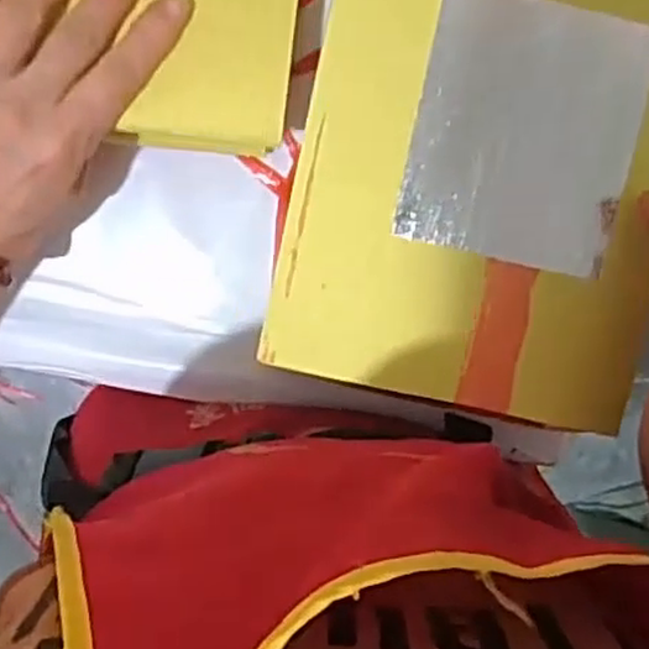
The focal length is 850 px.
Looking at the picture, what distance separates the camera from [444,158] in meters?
0.343

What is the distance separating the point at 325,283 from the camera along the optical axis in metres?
0.348

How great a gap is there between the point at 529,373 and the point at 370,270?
79 mm

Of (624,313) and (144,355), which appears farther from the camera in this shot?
(144,355)

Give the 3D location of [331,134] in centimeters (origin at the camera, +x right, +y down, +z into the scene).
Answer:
(0.3, -7.6, 34.1)

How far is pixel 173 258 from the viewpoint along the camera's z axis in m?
0.444

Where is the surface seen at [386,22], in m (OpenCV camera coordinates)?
(0.024, -0.119, 0.336)

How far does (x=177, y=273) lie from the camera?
443mm

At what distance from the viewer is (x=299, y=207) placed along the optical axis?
0.348 m

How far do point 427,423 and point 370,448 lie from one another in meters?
0.107

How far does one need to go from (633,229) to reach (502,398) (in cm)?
8.7

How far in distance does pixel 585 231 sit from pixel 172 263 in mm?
209

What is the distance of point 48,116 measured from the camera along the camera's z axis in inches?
13.19

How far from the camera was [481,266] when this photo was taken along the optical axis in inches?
13.69

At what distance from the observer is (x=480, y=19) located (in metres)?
0.336

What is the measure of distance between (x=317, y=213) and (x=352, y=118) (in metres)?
0.040

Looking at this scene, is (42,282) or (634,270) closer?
(634,270)

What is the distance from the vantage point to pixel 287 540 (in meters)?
0.233

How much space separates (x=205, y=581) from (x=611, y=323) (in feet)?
0.688

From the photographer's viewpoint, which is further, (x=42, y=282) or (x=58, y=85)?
(x=42, y=282)

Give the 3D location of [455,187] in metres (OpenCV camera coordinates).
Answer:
(0.053, -0.056, 0.344)
